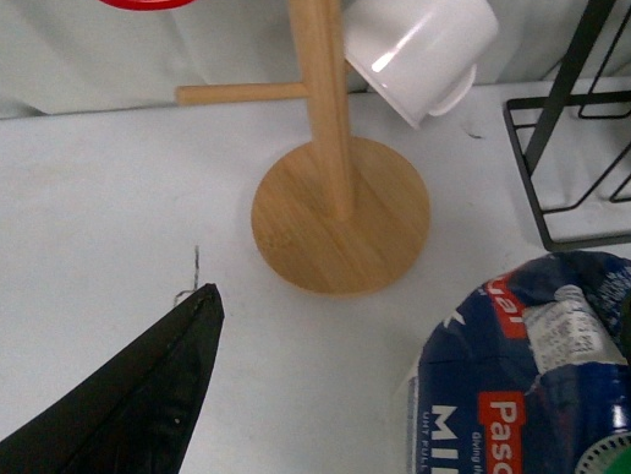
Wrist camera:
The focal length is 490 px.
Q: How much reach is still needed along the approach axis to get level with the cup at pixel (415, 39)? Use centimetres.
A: The cup at pixel (415, 39) is 15.4 centimetres ahead.
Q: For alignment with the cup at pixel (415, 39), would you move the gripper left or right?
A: Right for the cup at pixel (415, 39).
